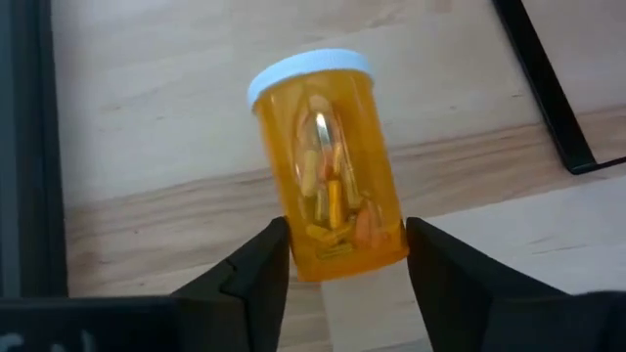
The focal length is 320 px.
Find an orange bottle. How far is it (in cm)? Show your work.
Pixel: (328, 166)
Opposite edges: (299, 53), (362, 273)
Size in pixels = √((362 - 299)² + (273 - 53)²) = 229 px
True size ≈ 7.0 cm
Distance = focal length · true size / size in pixels = 320 · 7.0 / 229 = 9.8 cm
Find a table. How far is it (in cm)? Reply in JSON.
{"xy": [148, 117], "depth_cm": 14.4}
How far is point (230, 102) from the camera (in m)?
0.14
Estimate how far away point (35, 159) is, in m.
0.14
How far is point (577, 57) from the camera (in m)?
0.13
